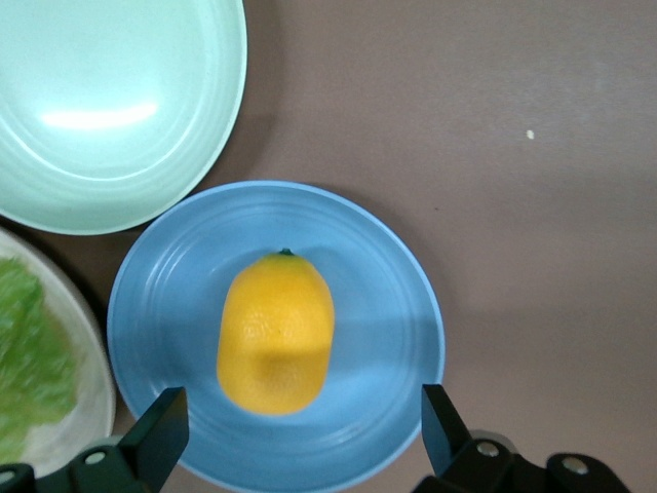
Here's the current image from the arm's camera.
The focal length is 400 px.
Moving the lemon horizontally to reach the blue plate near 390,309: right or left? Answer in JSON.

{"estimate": "right"}

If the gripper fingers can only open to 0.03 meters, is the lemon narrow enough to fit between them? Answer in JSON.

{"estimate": false}

